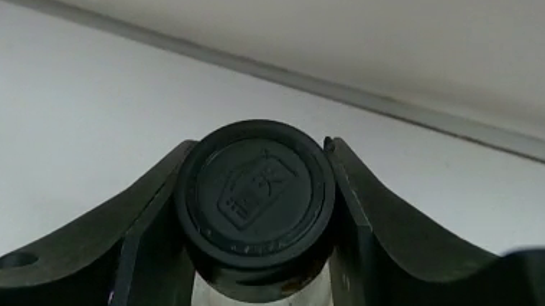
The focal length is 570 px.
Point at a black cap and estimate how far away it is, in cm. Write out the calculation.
Position in the image: (255, 194)
Opposite edges: (254, 121), (254, 300)
Apparent span = 300 - 121 = 179 px
Real span ≈ 3.3 cm
Distance from the camera = focal length · real span / apparent span = 570 · 3.3 / 179 = 10.5 cm
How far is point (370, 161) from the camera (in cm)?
62.4
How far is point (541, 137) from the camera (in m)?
0.63
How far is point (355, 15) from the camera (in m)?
0.57
